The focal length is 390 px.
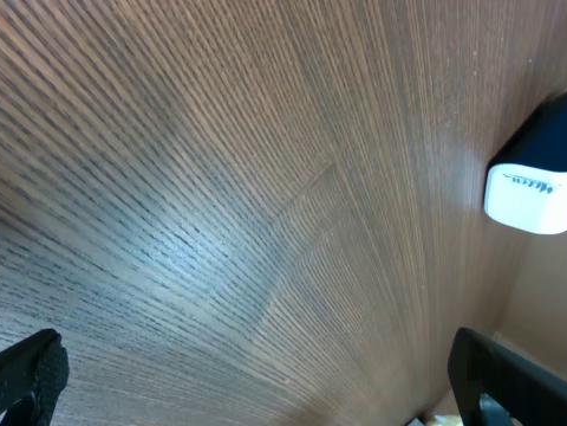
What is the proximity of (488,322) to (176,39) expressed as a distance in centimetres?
81.9

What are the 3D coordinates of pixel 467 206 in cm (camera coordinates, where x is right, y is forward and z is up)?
(15.5, 33.4, 0.6)

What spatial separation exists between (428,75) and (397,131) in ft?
0.10

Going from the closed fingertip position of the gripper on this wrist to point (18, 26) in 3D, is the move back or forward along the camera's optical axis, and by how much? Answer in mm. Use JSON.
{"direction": "back", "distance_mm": 18}

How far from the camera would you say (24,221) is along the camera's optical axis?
96 mm

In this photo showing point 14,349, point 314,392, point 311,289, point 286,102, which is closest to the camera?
point 14,349

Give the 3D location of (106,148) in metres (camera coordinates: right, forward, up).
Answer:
(-0.049, 0.102, 0.018)

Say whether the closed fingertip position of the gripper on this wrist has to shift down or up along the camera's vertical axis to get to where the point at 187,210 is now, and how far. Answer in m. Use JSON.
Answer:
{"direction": "up", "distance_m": 0.035}

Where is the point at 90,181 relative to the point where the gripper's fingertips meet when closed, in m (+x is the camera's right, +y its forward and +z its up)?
(-0.047, 0.009, 0.043)

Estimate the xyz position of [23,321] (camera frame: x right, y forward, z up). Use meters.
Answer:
(-0.078, 0.109, -0.032)

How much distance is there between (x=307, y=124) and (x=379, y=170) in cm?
6.9

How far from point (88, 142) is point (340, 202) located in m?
0.13

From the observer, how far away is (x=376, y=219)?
0.762 feet

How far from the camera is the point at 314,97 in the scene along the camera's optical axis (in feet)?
0.49

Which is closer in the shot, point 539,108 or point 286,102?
point 286,102

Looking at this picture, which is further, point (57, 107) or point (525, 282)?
point (525, 282)

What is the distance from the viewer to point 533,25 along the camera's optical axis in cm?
25.1

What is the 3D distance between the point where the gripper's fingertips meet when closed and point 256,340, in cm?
11.6

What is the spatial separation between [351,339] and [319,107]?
20.7 centimetres

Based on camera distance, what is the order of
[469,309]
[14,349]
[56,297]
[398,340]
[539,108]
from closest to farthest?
[14,349] → [56,297] → [539,108] → [398,340] → [469,309]

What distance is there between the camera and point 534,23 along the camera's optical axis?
0.25 m

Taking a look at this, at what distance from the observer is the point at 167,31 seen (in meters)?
0.10

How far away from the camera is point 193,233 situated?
0.14m

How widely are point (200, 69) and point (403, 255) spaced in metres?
0.22

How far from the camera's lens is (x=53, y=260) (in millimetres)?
106

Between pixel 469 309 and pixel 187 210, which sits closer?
pixel 187 210

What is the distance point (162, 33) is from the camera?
0.323 ft
